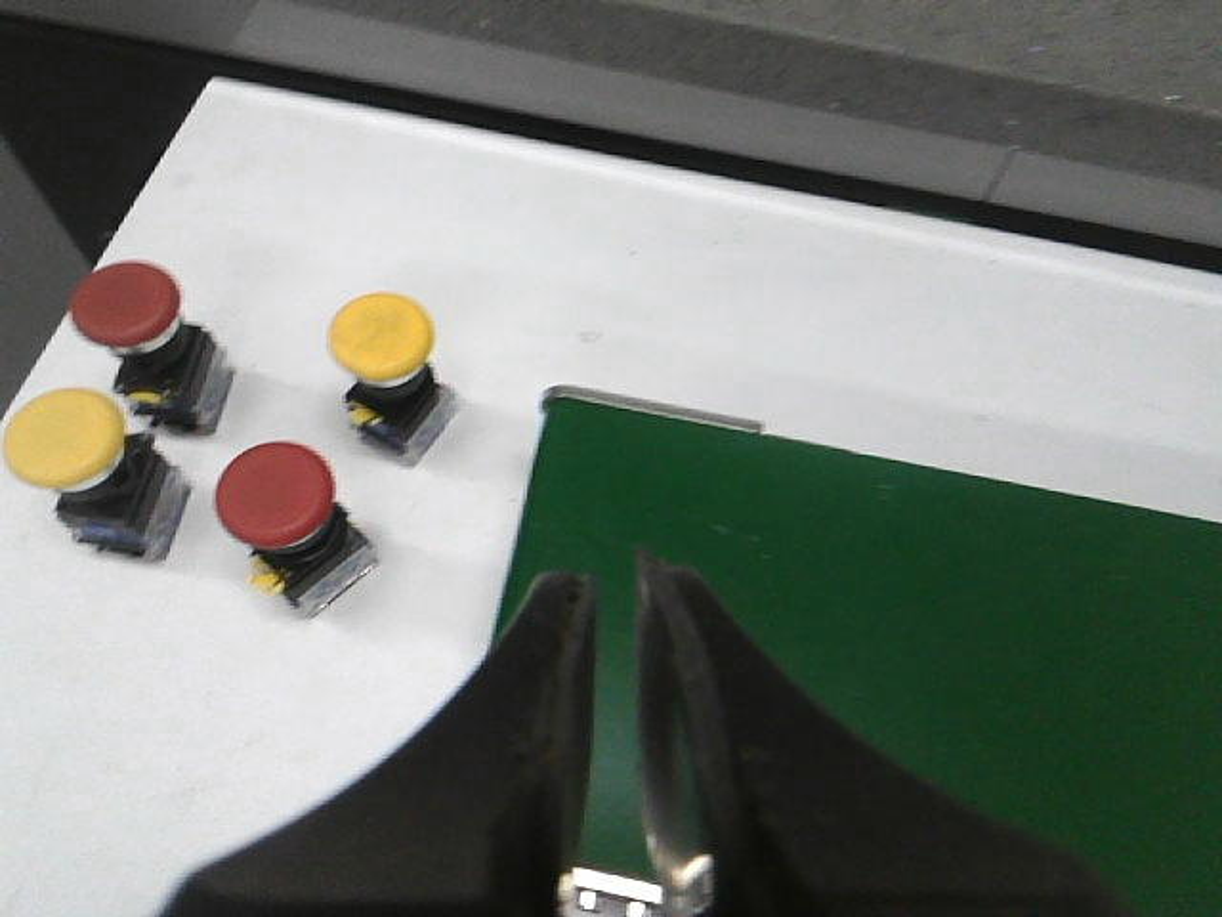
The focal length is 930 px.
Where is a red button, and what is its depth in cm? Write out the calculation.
Pixel: (277, 488)
Opposite edges: (216, 495), (333, 495)
Apparent size = 333 − 216 = 117 px
Real size ≈ 3.7 cm
Distance from the camera = focal length × real size / apparent size = 930 × 3.7 / 117 = 29.4 cm
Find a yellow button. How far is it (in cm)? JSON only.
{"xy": [65, 438], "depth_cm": 31.2}
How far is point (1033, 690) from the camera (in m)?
0.30
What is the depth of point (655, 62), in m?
0.44
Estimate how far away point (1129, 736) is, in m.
0.30
